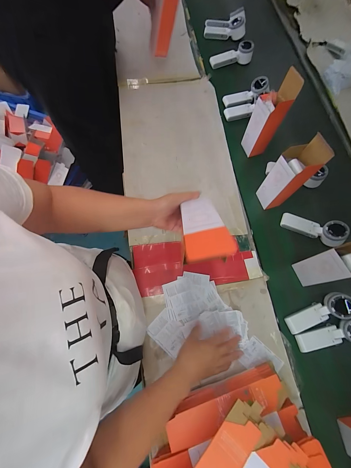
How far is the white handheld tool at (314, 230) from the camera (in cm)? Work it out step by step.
Edges: (281, 219), (347, 237)
Physical size across the line of sight ≈ 19.9 cm
Size in pixels = √((347 − 281)² + (237 − 219)²) = 68 px
Focal length ≈ 210 px
Distance = focal length × physical size / size in pixels = 210 × 19.9 / 68 = 61.5 cm
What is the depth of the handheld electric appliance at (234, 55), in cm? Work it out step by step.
Edges: (211, 67), (254, 46)
Physical size across the line of sight ≈ 18.7 cm
Size in pixels = √((254 − 211)² + (67 − 46)²) = 48 px
Distance = focal length × physical size / size in pixels = 210 × 18.7 / 48 = 81.8 cm
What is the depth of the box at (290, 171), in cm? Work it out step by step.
Edges: (258, 200), (325, 139)
Physical size across the line of sight ≈ 22.9 cm
Size in pixels = √((325 − 258)² + (200 − 139)²) = 91 px
Distance = focal length × physical size / size in pixels = 210 × 22.9 / 91 = 52.8 cm
